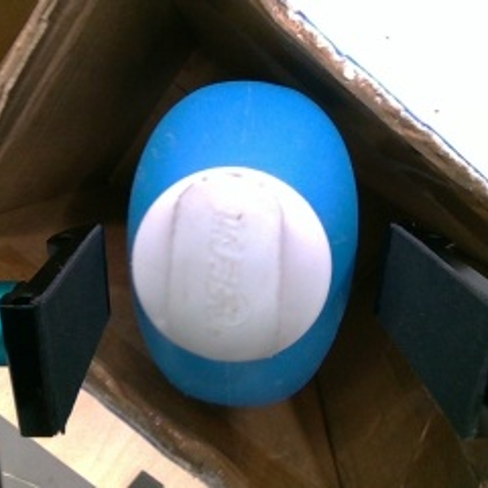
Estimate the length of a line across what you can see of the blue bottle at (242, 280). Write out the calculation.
Actual size ≈ 8.3 cm
Opposite edges: (242, 82), (242, 405)
Apparent size = 405 - 82 = 323 px
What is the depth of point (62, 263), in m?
0.084
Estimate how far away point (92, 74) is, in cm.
14.0
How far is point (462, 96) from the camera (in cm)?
23.6
